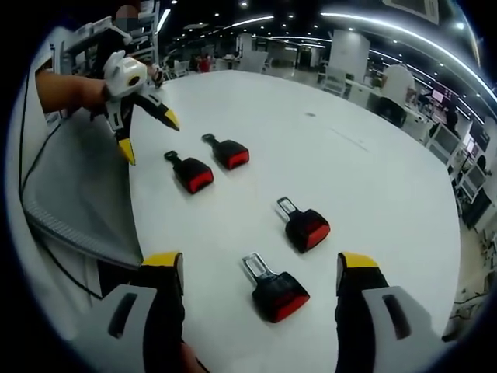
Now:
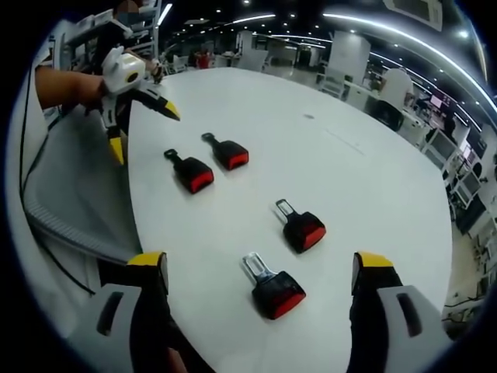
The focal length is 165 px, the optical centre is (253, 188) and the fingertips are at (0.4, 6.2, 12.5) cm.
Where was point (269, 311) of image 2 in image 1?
[270, 314]
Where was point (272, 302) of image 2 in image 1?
[273, 304]
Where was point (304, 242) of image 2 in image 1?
[308, 241]
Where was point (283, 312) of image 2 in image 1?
[285, 315]
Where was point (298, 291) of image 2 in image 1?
[301, 292]
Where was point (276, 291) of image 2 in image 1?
[277, 293]
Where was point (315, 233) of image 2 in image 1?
[319, 231]
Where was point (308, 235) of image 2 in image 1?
[312, 234]
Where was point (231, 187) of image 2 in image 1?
[231, 186]
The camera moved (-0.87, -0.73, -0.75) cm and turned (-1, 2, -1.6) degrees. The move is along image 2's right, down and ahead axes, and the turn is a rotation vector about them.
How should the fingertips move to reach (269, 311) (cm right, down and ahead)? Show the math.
Match in image 1: (270, 314)
Lens distortion: too large to triangulate
Estimated depth ≈ 15.3 cm
Right of the camera ≈ 1.9 cm
Down from the camera ≈ 14.3 cm
From the fingertips = (right, down, depth) - fingertips = (1.9, 14.3, 15.3) - (0.4, 6.2, 12.5) = (1.5, 8.1, 2.8) cm
If I closed now, would that point be between the fingertips? no
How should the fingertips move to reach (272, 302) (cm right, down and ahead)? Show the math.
Match in image 1: (273, 304)
Lens distortion: too large to triangulate
Estimated depth ≈ 15.5 cm
Right of the camera ≈ 2.2 cm
Down from the camera ≈ 13.0 cm
From the fingertips = (right, down, depth) - fingertips = (2.2, 13.0, 15.5) - (0.4, 6.2, 12.5) = (1.8, 6.8, 3.0) cm
If I closed now, would that point be between the fingertips? no
